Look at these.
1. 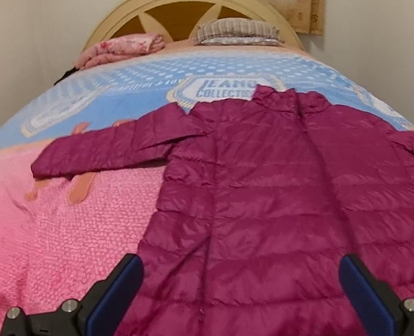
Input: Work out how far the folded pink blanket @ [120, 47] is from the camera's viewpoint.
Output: Roughly 47.6 in from the viewpoint.
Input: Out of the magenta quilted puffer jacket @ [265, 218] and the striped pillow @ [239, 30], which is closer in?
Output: The nearer one is the magenta quilted puffer jacket.
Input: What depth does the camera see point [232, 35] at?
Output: Roughly 53.4 in.
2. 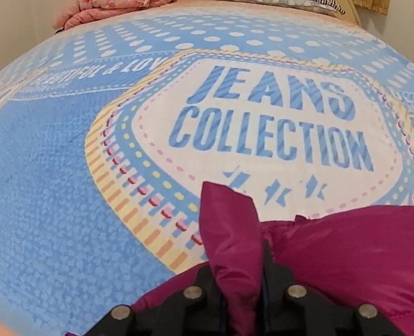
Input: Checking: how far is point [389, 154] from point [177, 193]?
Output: I get 7.0 in.
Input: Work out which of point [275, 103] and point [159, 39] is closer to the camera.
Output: Point [275, 103], it seems.
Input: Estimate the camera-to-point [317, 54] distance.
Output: About 12.8 in from the camera.
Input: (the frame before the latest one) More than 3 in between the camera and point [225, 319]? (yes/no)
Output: Yes.
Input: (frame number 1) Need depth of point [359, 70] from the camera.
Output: Its depth is about 66.0 in.
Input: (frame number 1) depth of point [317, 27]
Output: Roughly 58.5 in.
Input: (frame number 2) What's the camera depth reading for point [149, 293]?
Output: Approximately 3.6 in.
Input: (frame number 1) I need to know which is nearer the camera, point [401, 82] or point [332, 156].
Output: I'd say point [332, 156].
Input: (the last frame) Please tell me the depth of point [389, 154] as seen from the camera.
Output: I'd estimate 6.2 in.
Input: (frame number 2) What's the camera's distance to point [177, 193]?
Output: That's 5.5 in.
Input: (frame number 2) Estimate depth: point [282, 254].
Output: 4.2 in or so.
